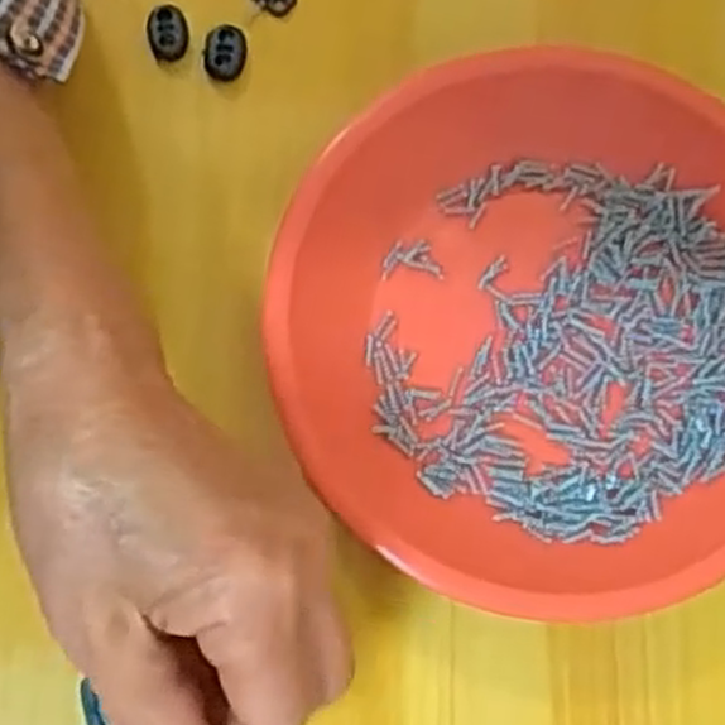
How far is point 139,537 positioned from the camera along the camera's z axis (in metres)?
0.251

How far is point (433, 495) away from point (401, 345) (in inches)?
2.17

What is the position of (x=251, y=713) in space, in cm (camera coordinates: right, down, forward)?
(-2.9, 9.1, 26.2)

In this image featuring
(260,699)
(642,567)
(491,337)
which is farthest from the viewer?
(491,337)

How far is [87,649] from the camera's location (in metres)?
0.259

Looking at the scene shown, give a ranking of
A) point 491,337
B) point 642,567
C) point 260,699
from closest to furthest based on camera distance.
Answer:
point 260,699 < point 642,567 < point 491,337

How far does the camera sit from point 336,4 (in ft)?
1.289

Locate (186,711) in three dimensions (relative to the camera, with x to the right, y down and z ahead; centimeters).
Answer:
(-4.8, 9.5, 27.4)

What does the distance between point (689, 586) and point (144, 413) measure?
18.1 centimetres

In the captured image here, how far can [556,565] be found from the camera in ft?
1.085

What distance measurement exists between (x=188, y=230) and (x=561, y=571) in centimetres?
18.0

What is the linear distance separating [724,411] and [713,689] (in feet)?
0.309

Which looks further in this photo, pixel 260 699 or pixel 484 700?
pixel 484 700

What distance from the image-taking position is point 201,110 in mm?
381

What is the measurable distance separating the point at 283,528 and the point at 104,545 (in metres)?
0.045

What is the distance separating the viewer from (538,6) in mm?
395

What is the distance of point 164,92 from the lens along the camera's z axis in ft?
1.265

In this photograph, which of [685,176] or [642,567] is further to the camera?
[685,176]

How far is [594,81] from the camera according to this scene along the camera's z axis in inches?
14.13

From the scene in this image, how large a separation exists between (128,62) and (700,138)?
8.47 inches

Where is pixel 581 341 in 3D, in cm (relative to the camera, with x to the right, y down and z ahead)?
(7.8, -0.7, 35.9)

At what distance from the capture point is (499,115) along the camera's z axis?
366 mm

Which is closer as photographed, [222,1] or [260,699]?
[260,699]
